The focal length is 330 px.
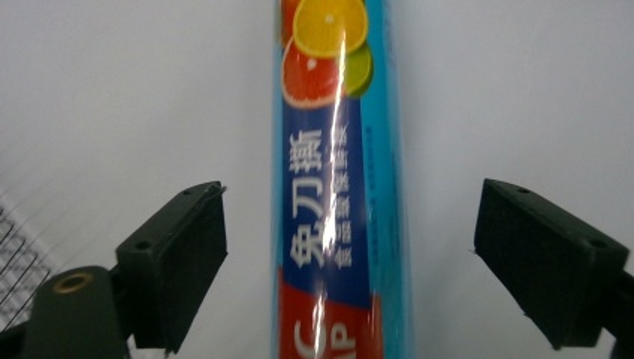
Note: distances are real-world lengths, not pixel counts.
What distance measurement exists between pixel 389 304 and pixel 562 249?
0.184ft

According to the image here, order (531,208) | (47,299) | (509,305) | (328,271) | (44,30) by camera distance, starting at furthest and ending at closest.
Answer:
(44,30) → (509,305) → (328,271) → (531,208) → (47,299)

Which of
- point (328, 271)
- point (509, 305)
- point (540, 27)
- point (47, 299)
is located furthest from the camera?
point (540, 27)

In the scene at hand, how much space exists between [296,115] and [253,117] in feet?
0.25

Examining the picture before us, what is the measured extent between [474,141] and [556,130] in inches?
1.61

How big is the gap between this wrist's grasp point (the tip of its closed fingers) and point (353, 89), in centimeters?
4.2

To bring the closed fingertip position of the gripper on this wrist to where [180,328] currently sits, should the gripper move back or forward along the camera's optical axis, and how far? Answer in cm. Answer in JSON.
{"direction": "back", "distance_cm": 4.0}

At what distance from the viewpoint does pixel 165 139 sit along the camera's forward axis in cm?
19.6

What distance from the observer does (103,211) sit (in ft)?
0.64

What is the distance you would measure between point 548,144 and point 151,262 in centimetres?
18.5

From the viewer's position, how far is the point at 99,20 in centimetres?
21.9

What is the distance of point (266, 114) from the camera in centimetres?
18.9

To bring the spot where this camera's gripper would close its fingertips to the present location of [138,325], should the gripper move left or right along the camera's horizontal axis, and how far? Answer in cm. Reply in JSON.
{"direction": "left", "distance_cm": 4.7}

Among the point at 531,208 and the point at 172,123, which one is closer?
the point at 531,208

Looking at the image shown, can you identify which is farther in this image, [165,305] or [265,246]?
[265,246]

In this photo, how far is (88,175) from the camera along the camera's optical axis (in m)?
0.20

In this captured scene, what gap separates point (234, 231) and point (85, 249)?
0.09 m

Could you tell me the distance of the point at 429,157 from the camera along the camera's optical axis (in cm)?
17.2

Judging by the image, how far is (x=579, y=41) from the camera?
17.1 centimetres

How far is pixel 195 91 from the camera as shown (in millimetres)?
199

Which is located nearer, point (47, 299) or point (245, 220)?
point (47, 299)

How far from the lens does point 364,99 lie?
12.0cm

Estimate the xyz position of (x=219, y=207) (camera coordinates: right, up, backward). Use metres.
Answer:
(-0.028, -0.008, -0.092)

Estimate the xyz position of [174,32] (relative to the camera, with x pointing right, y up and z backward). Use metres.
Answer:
(-0.093, 0.096, -0.209)

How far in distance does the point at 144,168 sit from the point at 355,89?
0.14m

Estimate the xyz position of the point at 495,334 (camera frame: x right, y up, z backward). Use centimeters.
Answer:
(8.5, -7.4, -15.3)

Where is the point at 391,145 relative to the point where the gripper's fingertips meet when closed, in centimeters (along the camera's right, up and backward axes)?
(1.8, 2.0, -0.8)
